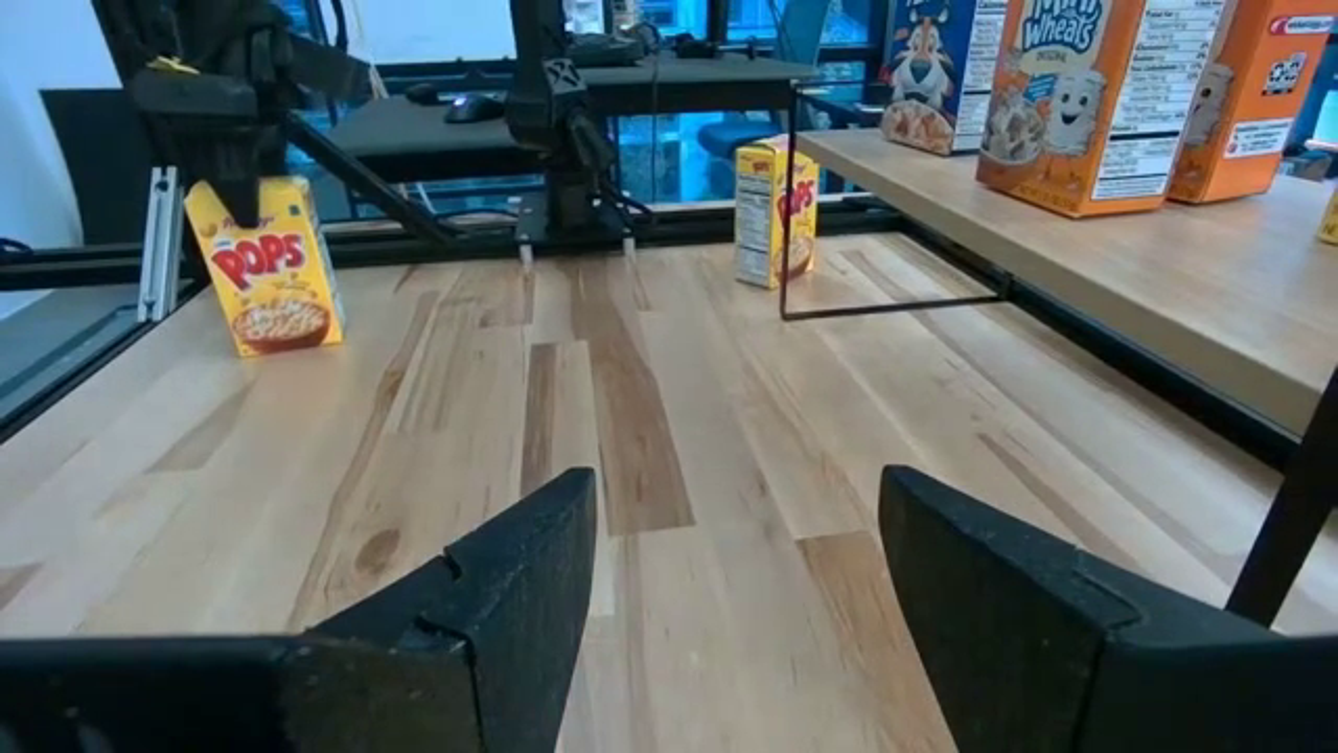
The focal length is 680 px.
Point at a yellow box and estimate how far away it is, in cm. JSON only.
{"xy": [764, 201], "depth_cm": 58.7}
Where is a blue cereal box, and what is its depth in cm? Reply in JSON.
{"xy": [946, 101], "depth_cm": 39.0}
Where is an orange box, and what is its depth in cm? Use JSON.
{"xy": [1265, 55], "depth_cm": 26.3}
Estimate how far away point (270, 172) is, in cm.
48.6
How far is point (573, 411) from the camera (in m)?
0.44
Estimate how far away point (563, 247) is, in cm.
71.7
